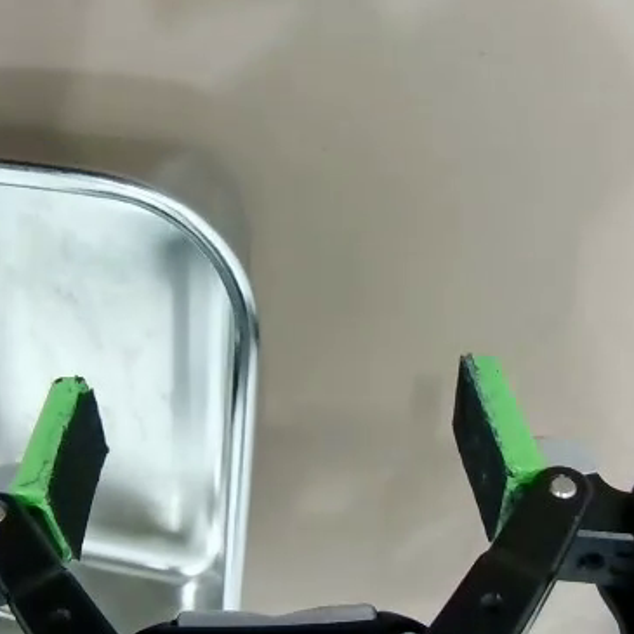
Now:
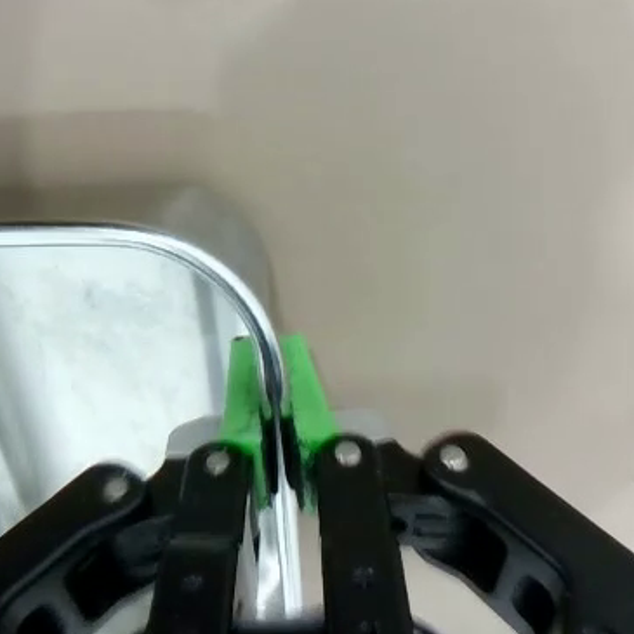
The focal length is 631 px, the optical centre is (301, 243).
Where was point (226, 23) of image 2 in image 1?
[274, 4]
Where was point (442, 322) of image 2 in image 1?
[431, 335]
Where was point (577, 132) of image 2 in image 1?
[591, 169]
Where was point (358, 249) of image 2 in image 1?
[363, 250]
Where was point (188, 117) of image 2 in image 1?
[218, 91]
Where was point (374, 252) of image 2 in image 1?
[378, 256]
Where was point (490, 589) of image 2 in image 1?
on the gripper
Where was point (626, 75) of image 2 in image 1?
out of view
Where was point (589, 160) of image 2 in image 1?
[598, 198]
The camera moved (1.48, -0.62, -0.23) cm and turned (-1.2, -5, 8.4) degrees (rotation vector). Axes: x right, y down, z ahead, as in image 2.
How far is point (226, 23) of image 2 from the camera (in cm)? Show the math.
In image 1: (274, 4)
Lens distortion: too large to triangulate
Estimated depth ≈ 13.8 cm
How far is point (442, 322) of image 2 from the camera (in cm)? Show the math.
In image 1: (431, 335)
Lens distortion: small
With the camera's turn undone = (431, 335) rotated by (1.2, 5, -8.4) degrees = (500, 299)
Disparity in x = 500 − 442 = 58 px
Pixels from centre = 500 − 301 = 199 px
Depth = (focal length × move right − pixels from centre × move ahead) ÷ disparity = (631 × 1.48 − 199 × (-0.23)) ÷ 58 = (933.88 − (-45.77)) ÷ 58 = 979.65 ÷ 58 = 16.9 cm
